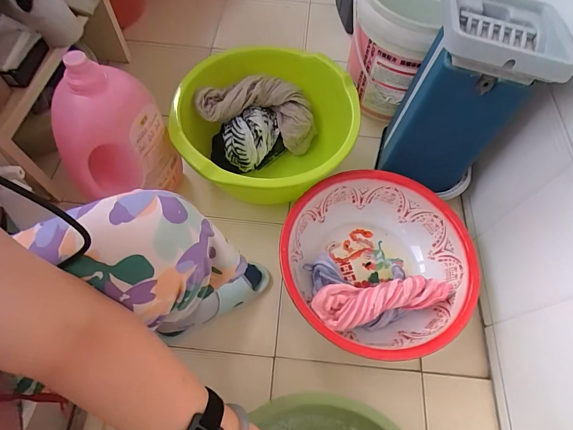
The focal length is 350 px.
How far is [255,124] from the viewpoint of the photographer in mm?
810

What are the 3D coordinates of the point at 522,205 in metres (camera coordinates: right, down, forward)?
(0.465, -0.019, 0.687)

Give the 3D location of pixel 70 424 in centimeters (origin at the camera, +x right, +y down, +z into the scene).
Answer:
(-38.1, 36.9, 61.4)

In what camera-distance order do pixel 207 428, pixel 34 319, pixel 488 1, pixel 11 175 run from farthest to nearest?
1. pixel 488 1
2. pixel 11 175
3. pixel 207 428
4. pixel 34 319

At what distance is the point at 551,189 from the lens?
61.3 centimetres

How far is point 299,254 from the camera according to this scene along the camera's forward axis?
749 mm

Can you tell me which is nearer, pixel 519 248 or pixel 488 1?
pixel 488 1

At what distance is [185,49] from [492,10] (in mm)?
804

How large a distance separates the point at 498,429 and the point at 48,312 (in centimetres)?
77.8

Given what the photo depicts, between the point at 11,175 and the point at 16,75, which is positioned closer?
the point at 11,175

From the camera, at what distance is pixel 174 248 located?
0.318 m

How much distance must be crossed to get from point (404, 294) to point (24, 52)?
88.4 cm

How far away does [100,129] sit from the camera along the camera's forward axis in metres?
0.600

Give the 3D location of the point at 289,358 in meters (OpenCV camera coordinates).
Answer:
(0.006, 0.288, 0.700)

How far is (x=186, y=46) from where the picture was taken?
104.3 centimetres

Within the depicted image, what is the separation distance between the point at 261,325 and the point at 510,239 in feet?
1.784

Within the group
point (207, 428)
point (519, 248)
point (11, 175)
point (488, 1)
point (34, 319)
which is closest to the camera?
point (34, 319)

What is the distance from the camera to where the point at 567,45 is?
511 millimetres

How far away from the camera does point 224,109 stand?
0.808 metres

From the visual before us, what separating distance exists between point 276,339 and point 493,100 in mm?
605

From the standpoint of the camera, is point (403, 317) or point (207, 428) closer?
point (207, 428)

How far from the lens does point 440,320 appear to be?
2.195 feet

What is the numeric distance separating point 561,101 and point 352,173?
1.216 ft
